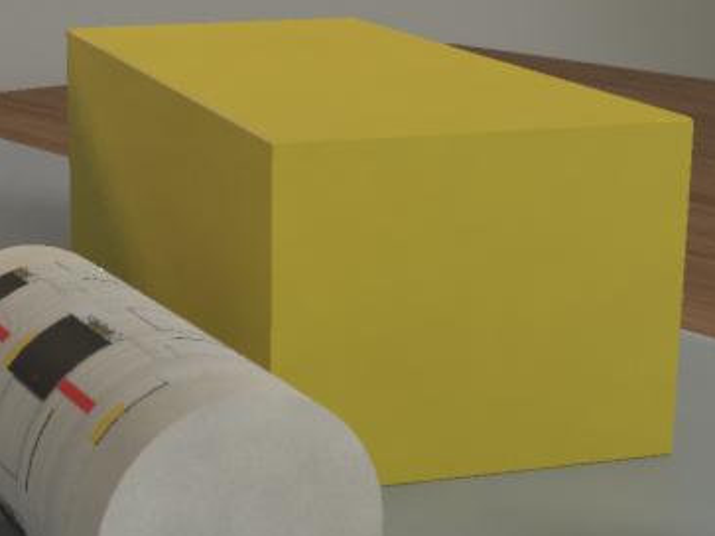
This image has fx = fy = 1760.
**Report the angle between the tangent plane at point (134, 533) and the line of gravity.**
approximately 0 degrees

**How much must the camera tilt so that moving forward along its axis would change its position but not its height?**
approximately 14 degrees

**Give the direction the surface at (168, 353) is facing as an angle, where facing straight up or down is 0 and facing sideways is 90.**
approximately 4 degrees

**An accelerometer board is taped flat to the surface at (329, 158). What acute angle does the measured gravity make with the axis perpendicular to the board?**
approximately 90 degrees

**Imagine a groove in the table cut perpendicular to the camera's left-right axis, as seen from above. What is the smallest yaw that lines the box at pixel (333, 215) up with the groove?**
approximately 21 degrees

